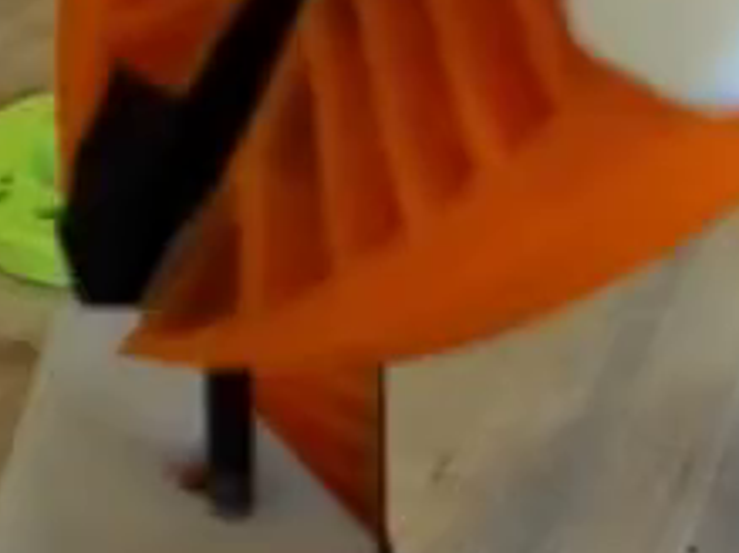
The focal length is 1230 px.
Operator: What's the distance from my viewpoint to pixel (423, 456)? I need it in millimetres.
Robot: 379 millimetres
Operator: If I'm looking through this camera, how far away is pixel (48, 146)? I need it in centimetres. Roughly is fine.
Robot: 43 centimetres
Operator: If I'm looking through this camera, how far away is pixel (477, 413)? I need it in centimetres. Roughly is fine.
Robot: 40 centimetres
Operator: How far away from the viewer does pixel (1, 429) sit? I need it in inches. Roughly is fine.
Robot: 14 inches
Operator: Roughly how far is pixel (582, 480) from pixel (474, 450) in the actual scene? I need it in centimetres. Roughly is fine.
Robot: 3 centimetres
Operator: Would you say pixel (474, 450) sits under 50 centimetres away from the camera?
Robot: yes
